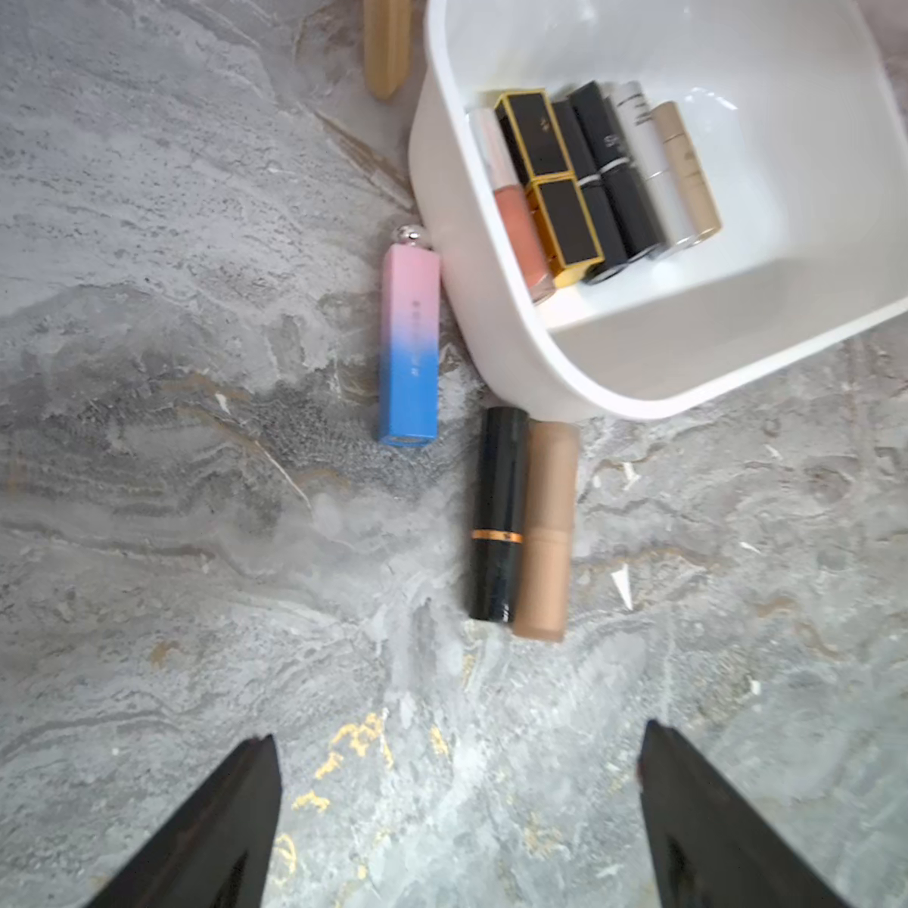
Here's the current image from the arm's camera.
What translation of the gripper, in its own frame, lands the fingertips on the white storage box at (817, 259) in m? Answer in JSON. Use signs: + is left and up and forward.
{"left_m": -0.196, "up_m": 0.056, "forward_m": 0.233}
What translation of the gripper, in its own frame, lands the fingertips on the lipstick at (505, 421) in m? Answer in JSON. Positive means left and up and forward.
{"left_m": -0.018, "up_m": 0.012, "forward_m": 0.123}
